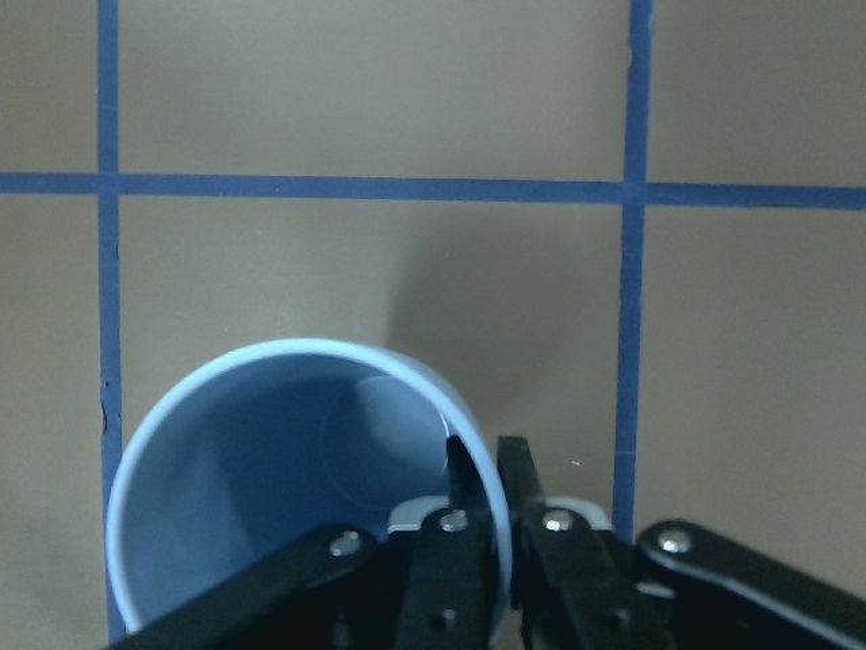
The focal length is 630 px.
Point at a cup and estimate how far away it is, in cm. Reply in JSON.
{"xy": [290, 436], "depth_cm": 21.5}
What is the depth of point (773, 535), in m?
0.295
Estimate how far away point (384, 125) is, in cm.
28.9
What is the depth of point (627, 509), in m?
0.298
